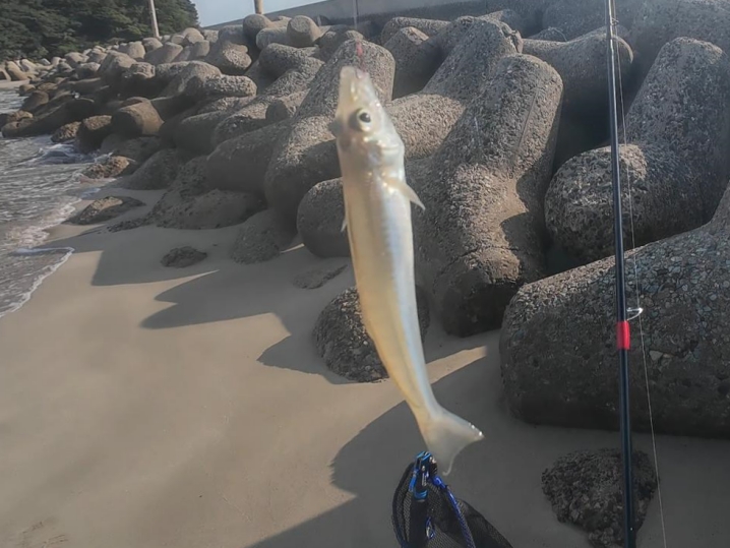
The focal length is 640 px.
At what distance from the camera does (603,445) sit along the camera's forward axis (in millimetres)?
3416

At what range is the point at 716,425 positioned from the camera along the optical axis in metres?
3.18

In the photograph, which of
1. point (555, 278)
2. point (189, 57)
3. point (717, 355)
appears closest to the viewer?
point (717, 355)

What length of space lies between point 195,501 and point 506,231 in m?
2.77

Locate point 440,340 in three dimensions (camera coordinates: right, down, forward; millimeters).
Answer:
(546, 476, 4629)

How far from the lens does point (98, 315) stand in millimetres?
6488

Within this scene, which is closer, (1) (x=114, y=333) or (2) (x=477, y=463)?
(2) (x=477, y=463)

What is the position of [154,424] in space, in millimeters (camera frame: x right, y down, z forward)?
(-1493, 1065, 4547)

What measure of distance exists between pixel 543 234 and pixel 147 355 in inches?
135

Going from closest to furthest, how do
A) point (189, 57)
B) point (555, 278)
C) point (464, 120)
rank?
1. point (555, 278)
2. point (464, 120)
3. point (189, 57)

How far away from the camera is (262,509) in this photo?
3.61m

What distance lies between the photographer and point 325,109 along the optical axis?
25.8 feet

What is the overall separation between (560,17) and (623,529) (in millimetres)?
10895

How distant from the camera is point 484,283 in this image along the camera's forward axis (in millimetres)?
4410

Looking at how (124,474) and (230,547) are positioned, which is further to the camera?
(124,474)

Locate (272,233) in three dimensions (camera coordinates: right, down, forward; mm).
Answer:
(-1043, -461, 7285)

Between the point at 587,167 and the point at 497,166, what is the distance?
0.74 meters

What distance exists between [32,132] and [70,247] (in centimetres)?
1506

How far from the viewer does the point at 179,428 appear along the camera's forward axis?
14.6ft

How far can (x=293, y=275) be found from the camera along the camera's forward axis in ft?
21.5

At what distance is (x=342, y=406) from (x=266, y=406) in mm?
578

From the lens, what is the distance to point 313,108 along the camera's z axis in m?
7.93

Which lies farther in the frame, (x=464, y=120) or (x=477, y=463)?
(x=464, y=120)
